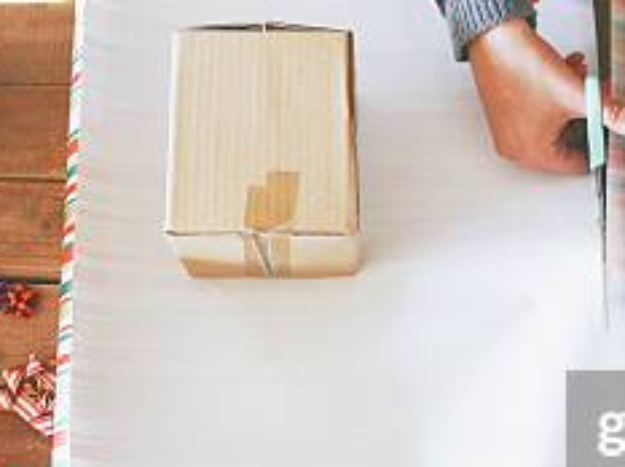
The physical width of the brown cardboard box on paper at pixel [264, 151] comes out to 10.0 cm.
